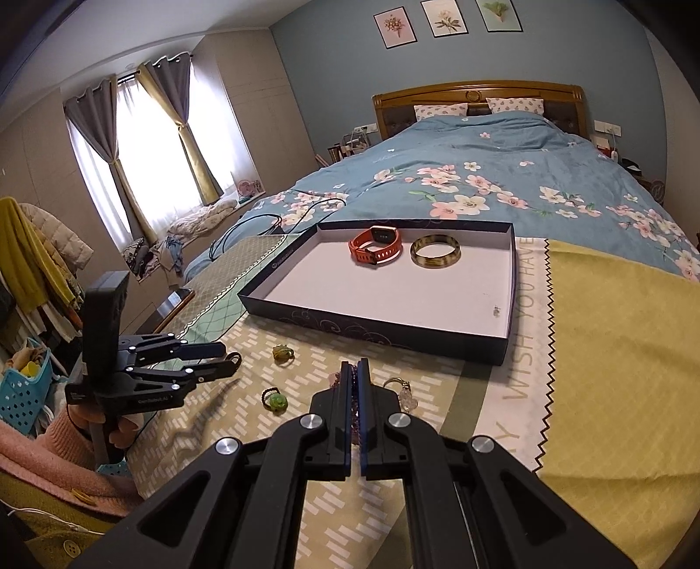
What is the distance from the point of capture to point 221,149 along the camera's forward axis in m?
2.18

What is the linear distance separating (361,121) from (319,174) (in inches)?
56.96

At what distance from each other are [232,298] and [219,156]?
2.62 meters

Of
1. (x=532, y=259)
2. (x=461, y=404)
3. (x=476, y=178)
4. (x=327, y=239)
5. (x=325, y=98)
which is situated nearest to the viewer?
(x=461, y=404)

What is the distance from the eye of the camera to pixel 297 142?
250.0cm

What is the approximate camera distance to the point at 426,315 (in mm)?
245

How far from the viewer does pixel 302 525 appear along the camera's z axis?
0.13m

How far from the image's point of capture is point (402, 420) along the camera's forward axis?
79 millimetres

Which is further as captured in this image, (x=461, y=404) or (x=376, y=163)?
(x=376, y=163)

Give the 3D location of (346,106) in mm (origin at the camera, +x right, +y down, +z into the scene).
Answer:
(-48, -1939, 2138)

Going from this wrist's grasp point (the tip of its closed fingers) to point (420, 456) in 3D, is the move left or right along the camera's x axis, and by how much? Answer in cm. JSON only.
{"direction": "right", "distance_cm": 1.7}

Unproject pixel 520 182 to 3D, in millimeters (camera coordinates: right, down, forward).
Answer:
(533, -382, 665)

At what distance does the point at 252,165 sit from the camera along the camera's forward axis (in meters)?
2.21

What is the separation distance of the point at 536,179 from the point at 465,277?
0.75m

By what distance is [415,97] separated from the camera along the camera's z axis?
5.590ft

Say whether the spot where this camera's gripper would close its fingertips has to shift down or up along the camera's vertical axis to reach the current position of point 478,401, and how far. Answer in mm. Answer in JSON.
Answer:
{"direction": "down", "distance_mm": 33}

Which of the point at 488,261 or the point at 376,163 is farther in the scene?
the point at 376,163

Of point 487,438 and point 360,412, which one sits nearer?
point 487,438

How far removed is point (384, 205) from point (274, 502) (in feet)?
2.07

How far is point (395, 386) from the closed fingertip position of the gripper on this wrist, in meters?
0.08

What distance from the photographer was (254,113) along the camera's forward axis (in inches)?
79.06

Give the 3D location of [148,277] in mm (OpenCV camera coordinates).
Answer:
(-1551, -198, 1625)

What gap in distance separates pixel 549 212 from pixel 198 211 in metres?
2.58

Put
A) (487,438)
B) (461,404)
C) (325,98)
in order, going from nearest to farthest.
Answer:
(487,438) → (461,404) → (325,98)

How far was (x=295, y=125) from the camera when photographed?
2412 mm

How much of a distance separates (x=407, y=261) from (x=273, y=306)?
165 millimetres

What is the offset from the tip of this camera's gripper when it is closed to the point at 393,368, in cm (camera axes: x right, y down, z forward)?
(3.3, 1.6, 8.2)
